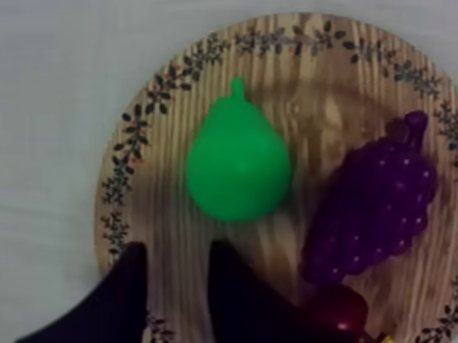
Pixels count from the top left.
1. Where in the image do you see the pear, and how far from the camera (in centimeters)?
x=237, y=166, 24.4cm
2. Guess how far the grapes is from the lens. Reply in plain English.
Looks like 23.4cm.
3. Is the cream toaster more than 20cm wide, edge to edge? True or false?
There isn't a cream toaster in this view.
